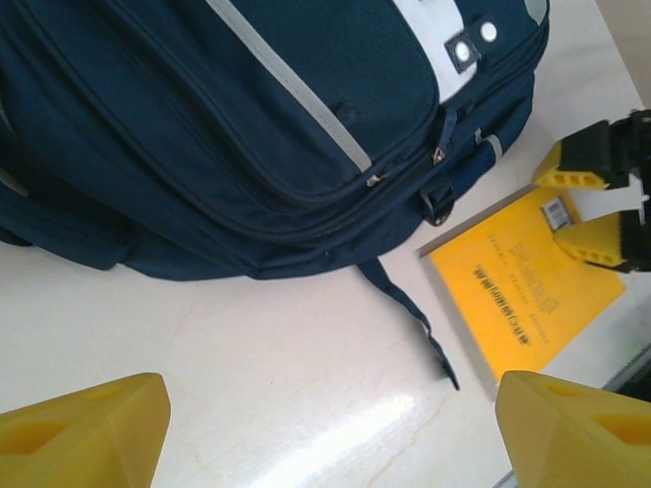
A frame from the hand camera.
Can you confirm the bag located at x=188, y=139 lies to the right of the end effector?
Nope

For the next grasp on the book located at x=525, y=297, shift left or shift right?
Right

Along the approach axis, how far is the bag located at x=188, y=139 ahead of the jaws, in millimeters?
139 mm

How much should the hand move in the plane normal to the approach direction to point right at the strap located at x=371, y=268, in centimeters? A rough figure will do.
Right by 3 cm, down by 9 cm

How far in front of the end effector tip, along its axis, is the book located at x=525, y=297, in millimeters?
247 mm

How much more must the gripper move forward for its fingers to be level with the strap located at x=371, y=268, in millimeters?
216 mm

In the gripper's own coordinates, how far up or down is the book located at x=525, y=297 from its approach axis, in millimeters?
Down by 135 mm

